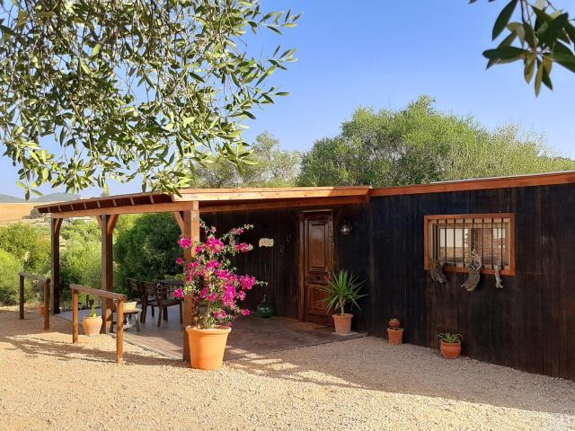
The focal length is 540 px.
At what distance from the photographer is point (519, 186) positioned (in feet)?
20.1

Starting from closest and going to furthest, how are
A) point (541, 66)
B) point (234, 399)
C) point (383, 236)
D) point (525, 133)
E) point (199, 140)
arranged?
1. point (541, 66)
2. point (199, 140)
3. point (234, 399)
4. point (383, 236)
5. point (525, 133)

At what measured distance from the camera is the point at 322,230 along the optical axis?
8.86 metres

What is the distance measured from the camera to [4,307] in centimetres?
1205

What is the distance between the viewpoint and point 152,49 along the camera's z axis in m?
3.69

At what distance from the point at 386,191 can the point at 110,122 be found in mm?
4953

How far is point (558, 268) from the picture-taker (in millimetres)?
5797

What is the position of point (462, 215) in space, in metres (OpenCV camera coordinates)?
(2.18, 0.01, 6.69)

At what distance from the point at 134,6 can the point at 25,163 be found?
131 cm

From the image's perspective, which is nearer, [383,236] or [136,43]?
[136,43]

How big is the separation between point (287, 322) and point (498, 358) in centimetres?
376

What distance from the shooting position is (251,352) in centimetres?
696

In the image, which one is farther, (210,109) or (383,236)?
(383,236)

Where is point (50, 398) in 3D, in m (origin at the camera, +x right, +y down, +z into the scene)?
(-2.28, 1.76, 5.16)

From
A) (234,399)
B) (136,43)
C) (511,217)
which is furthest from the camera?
(511,217)

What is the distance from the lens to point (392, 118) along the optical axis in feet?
77.6

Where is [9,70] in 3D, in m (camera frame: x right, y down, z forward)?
(-1.87, -0.97, 3.61)

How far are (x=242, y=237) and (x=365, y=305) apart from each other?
3.46 m

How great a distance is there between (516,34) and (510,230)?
5341mm

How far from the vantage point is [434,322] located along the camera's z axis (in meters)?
7.09

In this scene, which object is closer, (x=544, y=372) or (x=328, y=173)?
(x=544, y=372)

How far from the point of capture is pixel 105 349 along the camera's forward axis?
286 inches

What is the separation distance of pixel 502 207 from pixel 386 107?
1865 centimetres
